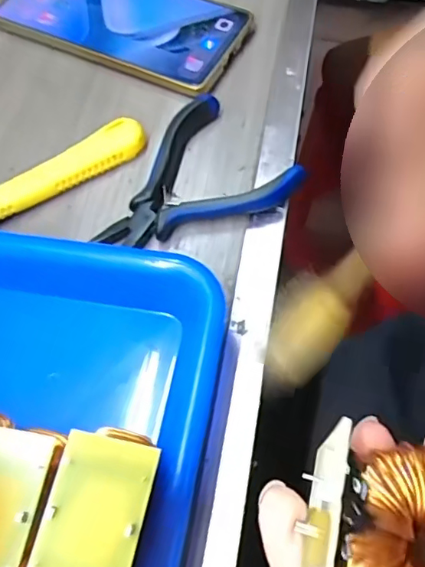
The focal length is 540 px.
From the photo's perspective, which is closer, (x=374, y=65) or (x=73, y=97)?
(x=374, y=65)

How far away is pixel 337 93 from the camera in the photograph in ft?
2.216

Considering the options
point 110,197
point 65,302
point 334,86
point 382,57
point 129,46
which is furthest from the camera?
point 334,86

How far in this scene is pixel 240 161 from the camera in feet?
1.007

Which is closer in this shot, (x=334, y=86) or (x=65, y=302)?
(x=65, y=302)

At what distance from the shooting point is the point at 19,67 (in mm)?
359

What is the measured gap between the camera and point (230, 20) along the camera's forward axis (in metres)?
0.346

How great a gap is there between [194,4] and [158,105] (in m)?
0.083

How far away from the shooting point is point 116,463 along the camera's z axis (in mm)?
182

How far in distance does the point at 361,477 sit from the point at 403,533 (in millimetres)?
17

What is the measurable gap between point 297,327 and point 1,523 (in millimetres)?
113

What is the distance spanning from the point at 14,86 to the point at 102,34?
6.7 centimetres

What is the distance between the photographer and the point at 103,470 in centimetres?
18.1

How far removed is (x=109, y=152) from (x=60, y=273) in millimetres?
80

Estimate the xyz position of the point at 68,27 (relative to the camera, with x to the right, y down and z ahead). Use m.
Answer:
(-0.093, -0.167, 0.351)

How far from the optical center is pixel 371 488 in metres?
0.147

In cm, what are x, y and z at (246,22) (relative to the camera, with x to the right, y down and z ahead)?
(2.3, -17.1, 34.5)

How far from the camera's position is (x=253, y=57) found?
0.344 metres

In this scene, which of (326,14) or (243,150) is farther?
(326,14)

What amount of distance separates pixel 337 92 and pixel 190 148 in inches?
16.96

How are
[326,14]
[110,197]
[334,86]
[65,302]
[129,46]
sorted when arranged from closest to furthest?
[65,302]
[110,197]
[129,46]
[334,86]
[326,14]

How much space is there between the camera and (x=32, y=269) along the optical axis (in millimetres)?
268

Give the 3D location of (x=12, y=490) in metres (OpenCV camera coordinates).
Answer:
(-0.065, 0.067, 0.183)
